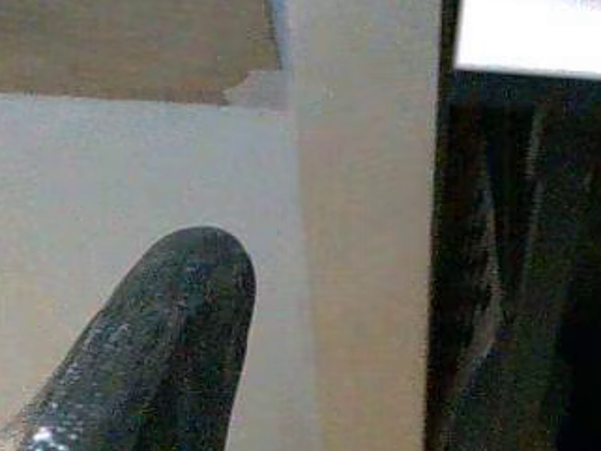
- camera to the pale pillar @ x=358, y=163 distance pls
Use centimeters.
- About 49.2 centimeters.
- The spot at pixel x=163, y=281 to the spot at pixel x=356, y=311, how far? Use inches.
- Just about 19.9 inches.
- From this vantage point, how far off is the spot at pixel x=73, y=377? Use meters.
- I'd estimate 0.070 meters.
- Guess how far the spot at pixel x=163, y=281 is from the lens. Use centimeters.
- It's about 8.3 centimeters away.
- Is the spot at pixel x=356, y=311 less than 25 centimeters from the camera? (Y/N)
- N
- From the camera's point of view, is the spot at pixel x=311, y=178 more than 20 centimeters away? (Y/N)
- Y
